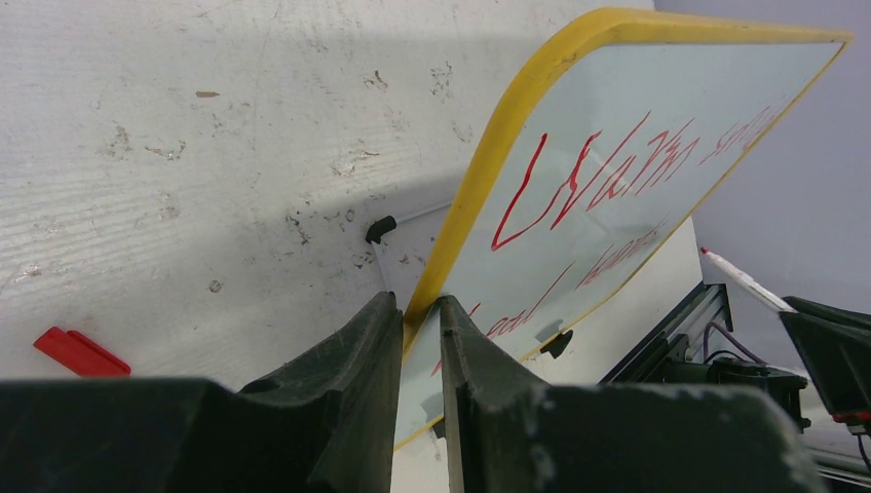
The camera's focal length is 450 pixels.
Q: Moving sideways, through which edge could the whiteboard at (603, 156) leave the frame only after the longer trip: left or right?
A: Left
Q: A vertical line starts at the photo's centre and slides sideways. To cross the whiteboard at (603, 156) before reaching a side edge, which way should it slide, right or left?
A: Right
